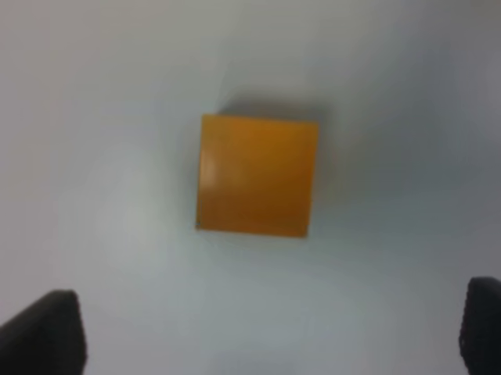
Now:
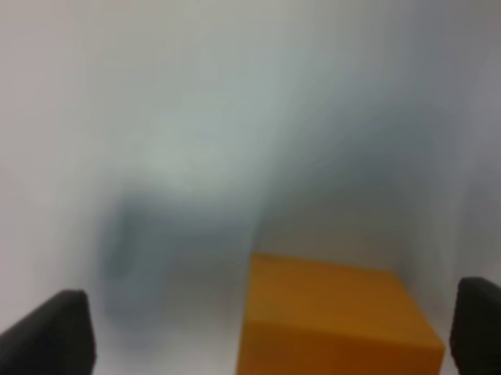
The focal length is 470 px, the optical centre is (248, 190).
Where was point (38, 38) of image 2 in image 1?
out of view
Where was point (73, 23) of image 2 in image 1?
out of view
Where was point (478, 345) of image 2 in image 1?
on the gripper
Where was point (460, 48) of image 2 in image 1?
out of view
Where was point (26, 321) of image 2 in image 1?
on the gripper
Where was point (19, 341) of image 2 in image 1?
on the gripper
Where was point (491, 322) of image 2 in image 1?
on the gripper
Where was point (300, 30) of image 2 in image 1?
out of view
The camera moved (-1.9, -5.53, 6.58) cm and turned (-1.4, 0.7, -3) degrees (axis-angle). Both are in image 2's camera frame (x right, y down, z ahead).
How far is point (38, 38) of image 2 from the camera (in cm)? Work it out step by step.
Match in image 1: out of view, so can't triangulate
Depth ≈ 13.0 cm
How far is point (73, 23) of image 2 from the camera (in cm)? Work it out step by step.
Match in image 1: out of view, so can't triangulate
Depth ≈ 12.9 cm
